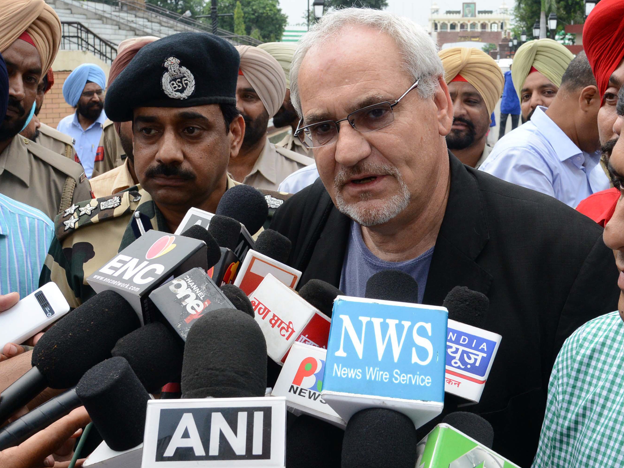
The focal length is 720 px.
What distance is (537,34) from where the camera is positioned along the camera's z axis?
52403mm

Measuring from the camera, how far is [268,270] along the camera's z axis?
76.9 inches

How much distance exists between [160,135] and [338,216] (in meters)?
0.90

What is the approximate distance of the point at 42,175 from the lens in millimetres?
4275

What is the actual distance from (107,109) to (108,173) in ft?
7.16

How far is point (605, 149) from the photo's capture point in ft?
8.96

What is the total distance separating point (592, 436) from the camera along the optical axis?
70.2 inches

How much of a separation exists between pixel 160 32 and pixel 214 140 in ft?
131

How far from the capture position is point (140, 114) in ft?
10.0

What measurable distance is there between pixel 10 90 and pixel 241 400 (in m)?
3.36

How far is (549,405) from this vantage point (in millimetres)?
1936

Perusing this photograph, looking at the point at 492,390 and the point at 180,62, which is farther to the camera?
the point at 180,62

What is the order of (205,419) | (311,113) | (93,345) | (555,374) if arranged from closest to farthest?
(205,419), (93,345), (555,374), (311,113)

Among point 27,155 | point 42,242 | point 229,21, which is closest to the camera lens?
point 42,242

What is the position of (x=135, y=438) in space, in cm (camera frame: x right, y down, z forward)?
(-34, 39, 139)

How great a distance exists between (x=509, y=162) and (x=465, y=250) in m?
2.24

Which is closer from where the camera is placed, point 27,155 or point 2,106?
point 2,106

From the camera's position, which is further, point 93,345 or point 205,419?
point 93,345

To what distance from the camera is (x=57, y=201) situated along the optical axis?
4.28 metres

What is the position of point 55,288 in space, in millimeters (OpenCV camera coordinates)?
(-681, 145, 1936)

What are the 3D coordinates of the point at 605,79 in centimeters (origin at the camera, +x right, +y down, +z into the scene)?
(120, -63, 292)

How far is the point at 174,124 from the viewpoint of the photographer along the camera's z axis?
120 inches

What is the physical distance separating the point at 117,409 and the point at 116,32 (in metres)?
39.0
